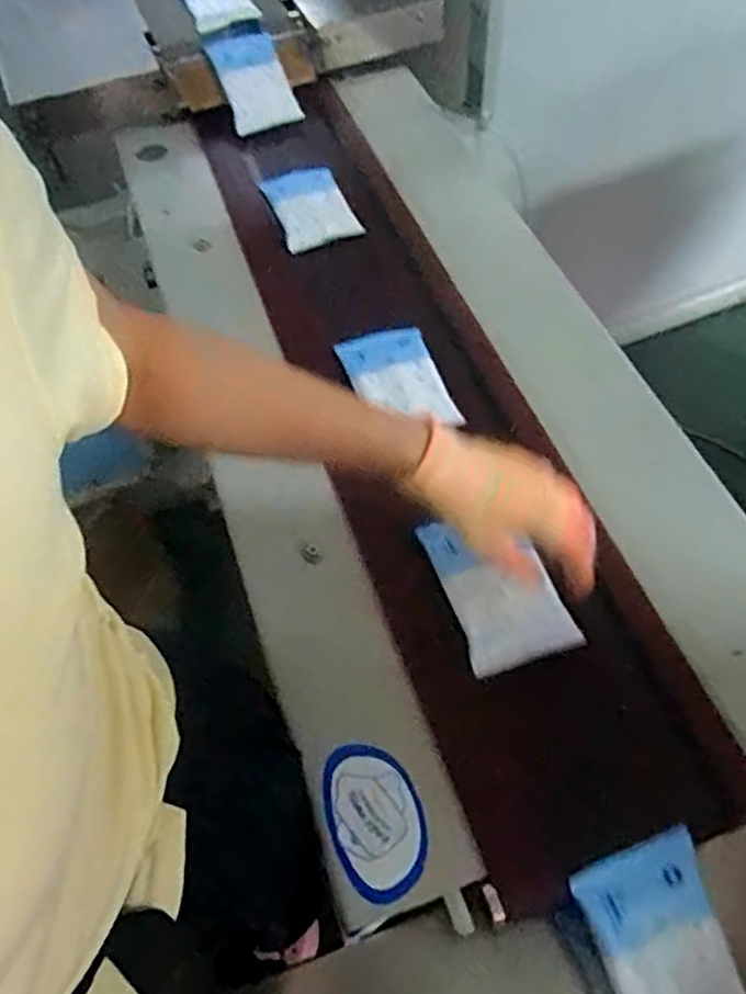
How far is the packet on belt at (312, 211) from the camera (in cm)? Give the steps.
Edges: (294, 171), (328, 244)
Real size ~ 9.6 cm
Size in the image = sqrt((328 - 294)**2 + (244 - 171)**2) = 81 px
Focal length ~ 740 px
Distance from the camera = focal length * real size / size in the image = 740 * 9.6 / 81 = 87.7 cm
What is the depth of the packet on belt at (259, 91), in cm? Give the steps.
Edges: (231, 35), (268, 130)
Real size ~ 13.2 cm
Size in the image = sqrt((268 - 231)**2 + (130 - 35)**2) = 102 px
Distance from the camera = focal length * real size / size in the image = 740 * 13.2 / 102 = 95.8 cm
